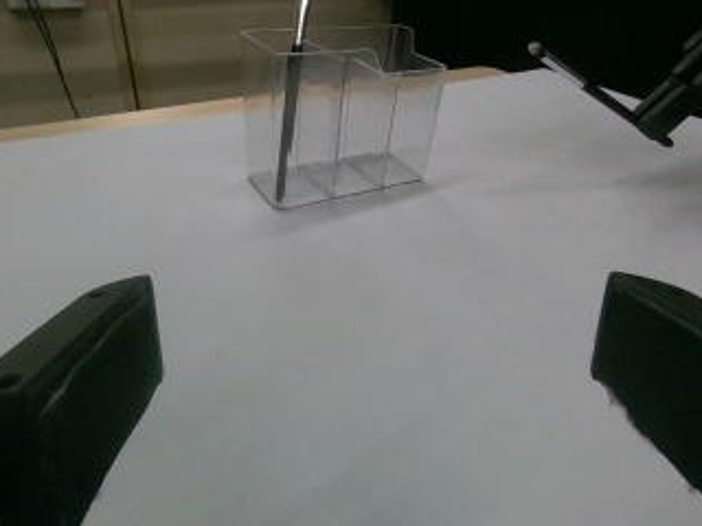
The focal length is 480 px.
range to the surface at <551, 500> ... 18 centimetres.
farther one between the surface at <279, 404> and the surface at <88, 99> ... The surface at <88, 99>.
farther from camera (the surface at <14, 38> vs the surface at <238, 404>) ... The surface at <14, 38>.
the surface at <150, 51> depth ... 137 centimetres.
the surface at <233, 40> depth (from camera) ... 150 centimetres.
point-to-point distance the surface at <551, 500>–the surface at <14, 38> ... 147 centimetres.
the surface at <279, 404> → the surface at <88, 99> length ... 144 centimetres.
